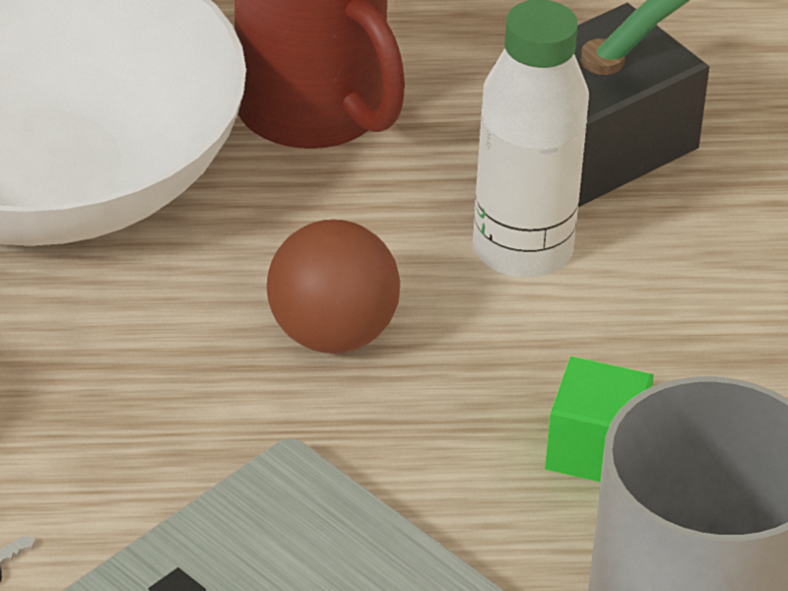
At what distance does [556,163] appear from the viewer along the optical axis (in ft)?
4.396

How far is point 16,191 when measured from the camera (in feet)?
4.614

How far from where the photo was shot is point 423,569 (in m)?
1.237

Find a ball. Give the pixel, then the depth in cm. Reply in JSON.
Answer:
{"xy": [333, 286], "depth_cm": 130.3}

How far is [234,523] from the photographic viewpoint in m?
1.252

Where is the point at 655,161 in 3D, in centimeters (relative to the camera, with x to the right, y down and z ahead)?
(11.9, -6.1, 143.2)

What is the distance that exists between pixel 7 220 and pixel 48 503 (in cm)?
12.9

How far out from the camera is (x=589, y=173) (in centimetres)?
140.5

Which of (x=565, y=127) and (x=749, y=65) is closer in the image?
(x=565, y=127)

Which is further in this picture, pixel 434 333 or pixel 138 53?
pixel 138 53

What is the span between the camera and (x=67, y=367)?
4.366ft

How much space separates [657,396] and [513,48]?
18.1 centimetres

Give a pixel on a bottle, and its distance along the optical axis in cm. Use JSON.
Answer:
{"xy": [531, 144], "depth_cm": 133.0}

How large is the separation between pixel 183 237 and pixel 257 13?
0.346 feet

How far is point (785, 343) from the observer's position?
1.357 metres

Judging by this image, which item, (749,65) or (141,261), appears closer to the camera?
(141,261)

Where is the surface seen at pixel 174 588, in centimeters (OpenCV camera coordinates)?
(-8.5, 11.4, 122.4)

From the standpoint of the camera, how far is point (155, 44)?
1.451m

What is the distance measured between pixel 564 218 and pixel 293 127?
0.144 metres
